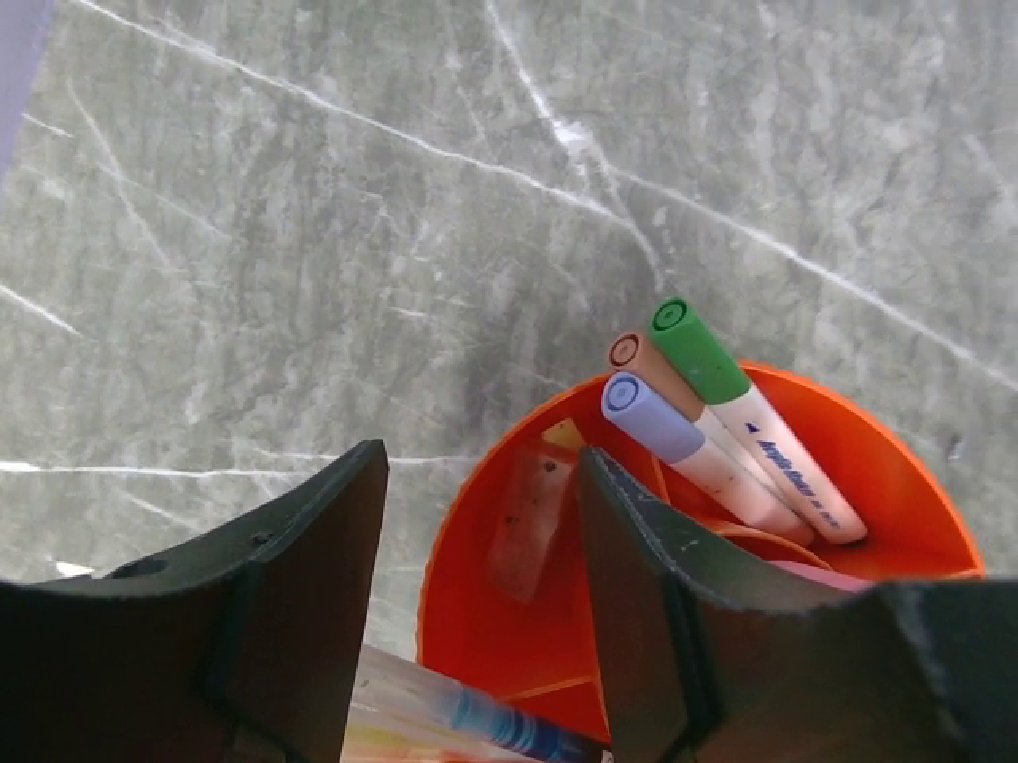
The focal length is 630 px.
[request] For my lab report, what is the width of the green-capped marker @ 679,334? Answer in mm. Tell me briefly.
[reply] In reality, the green-capped marker @ 679,334 is 12 millimeters wide.
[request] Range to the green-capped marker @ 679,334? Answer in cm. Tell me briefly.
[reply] The depth of the green-capped marker @ 679,334 is 14.6 centimeters.
